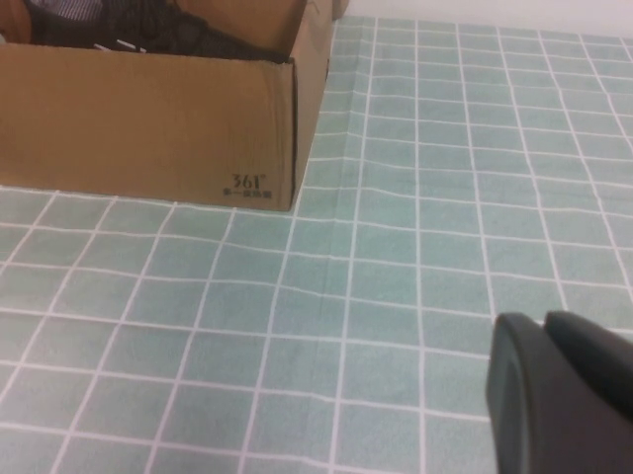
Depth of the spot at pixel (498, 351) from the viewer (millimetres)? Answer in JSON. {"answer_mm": 114}
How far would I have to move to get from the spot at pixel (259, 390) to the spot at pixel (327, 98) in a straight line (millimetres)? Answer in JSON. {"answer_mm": 333}
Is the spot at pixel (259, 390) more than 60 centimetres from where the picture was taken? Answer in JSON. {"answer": false}
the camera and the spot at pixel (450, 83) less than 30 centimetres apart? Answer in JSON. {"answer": false}
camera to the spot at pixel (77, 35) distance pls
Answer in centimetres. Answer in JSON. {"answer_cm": 54.3}
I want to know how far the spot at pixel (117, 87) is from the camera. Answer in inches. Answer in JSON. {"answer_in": 15.2}
